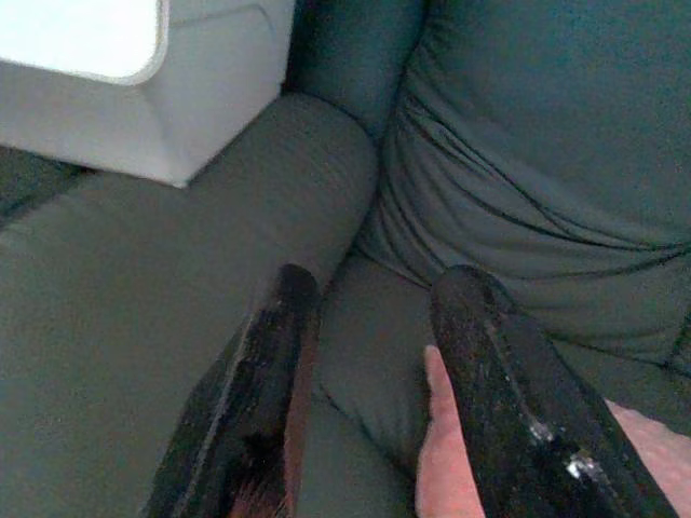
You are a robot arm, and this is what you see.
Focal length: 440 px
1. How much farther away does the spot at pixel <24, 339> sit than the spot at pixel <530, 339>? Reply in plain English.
It's 181mm farther away.
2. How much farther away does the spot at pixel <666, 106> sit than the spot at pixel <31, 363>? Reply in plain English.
It's 255mm farther away.
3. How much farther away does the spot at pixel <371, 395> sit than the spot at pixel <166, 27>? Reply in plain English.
It's 204mm farther away.
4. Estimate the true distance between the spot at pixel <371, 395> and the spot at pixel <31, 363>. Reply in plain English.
Around 290mm.
